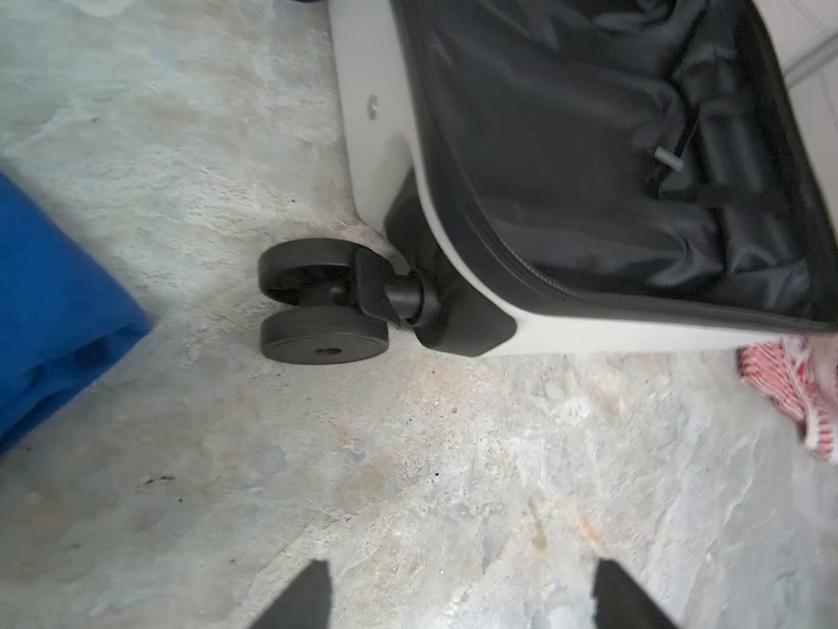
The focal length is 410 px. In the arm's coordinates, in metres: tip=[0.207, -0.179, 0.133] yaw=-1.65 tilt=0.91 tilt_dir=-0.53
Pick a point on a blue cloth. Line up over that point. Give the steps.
Blue cloth: at (16, 322)
Spot straight below the gripper: (332, 539)
Offset right in the picture ~ -0.119 m
Offset up in the picture ~ 0.072 m
Picture right, in the arm's axes = (cos(yaw), sin(yaw)) = (cos(-1.65), sin(-1.65)) = (-0.079, -0.997)
Picture up, in the arm's axes = (-sin(yaw), cos(yaw)) = (0.997, -0.079)
Move = offset right * picture right + offset up * picture up = -0.119 * (-0.079, -0.997) + 0.072 * (0.997, -0.079) = (0.081, 0.113) m
New position = tip + move = (0.207, -0.179) + (0.081, 0.113) = (0.288, -0.066) m
Distance to move = sqrt(0.081**2 + 0.113**2) = 0.139 m
Already lined up (within 0.02 m)? 0.139 >= 0.02, so no
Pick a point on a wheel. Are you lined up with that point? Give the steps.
Wheel: at (309, 334)
Spot straight below the gripper: (332, 539)
Offset right in the picture ~ -0.027 m
Offset up in the picture ~ 0.077 m
Picture right, in the arm's axes = (cos(yaw), sin(yaw)) = (cos(-1.65), sin(-1.65)) = (-0.079, -0.997)
Picture up, in the arm's axes = (-sin(yaw), cos(yaw)) = (0.997, -0.079)
Move = offset right * picture right + offset up * picture up = -0.027 * (-0.079, -0.997) + 0.077 * (0.997, -0.079) = (0.079, 0.021) m
New position = tip + move = (0.207, -0.179) + (0.079, 0.021) = (0.286, -0.158) m
Distance to move = sqrt(0.079**2 + 0.021**2) = 0.082 m
Lined up (within 0.02 m)? 0.082 >= 0.02, so no
